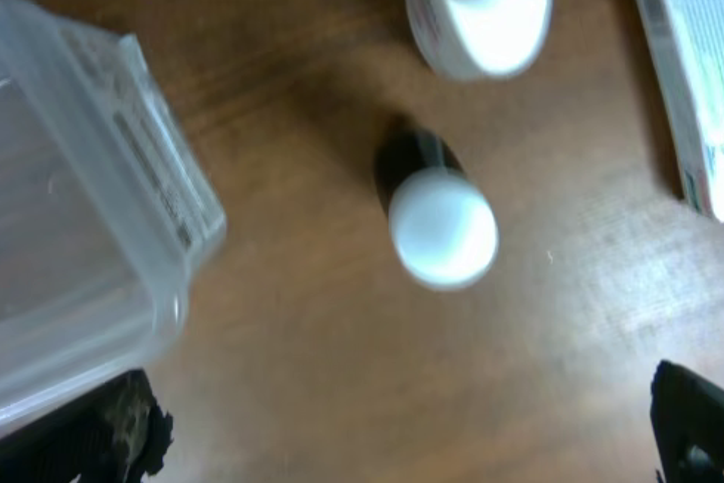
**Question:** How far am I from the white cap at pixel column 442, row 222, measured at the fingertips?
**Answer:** 0.054 m

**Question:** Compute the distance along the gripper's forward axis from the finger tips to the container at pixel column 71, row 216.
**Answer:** 0.150 m

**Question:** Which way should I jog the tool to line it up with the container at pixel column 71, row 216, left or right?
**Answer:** left

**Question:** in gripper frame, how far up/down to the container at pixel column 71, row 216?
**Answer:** 0.028 m down

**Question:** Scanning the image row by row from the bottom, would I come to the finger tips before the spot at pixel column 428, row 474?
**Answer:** no

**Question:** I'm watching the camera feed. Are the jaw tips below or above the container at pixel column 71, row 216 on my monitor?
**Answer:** below

